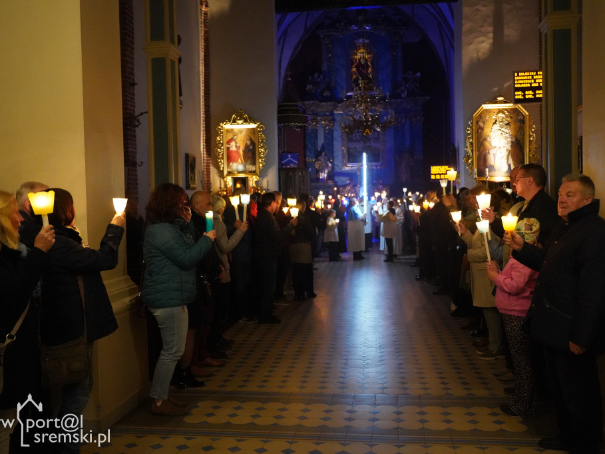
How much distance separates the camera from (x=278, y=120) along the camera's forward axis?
17.7m

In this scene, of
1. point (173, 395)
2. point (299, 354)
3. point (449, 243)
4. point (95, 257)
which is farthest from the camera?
point (449, 243)

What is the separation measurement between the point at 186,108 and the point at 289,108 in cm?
360

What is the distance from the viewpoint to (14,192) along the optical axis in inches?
186

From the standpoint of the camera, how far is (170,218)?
15.8ft

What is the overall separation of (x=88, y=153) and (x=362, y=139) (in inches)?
1021

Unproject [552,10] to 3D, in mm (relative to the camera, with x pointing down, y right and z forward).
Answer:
(-2303, 2661, 6835)

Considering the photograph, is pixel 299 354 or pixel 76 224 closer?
pixel 76 224

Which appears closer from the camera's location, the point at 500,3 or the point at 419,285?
the point at 419,285

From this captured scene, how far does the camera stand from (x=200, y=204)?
6293mm

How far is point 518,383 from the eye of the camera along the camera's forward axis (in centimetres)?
493

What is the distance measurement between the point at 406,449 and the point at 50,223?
2708 millimetres

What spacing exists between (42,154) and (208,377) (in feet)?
9.06

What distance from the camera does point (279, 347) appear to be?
7588 millimetres

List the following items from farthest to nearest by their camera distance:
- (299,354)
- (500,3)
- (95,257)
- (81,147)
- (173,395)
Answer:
(500,3) → (299,354) → (173,395) → (81,147) → (95,257)

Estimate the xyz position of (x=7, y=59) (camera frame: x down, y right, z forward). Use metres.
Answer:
(-1.22, -2.15, 4.72)

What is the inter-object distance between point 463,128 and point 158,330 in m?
12.1

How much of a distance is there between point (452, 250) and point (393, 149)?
21133mm

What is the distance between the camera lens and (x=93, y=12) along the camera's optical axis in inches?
190

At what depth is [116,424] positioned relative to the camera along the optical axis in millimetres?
4929

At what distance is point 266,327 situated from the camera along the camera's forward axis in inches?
348

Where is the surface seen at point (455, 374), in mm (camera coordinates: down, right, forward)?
(1420, 1474, 6200)

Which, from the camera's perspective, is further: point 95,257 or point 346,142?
point 346,142
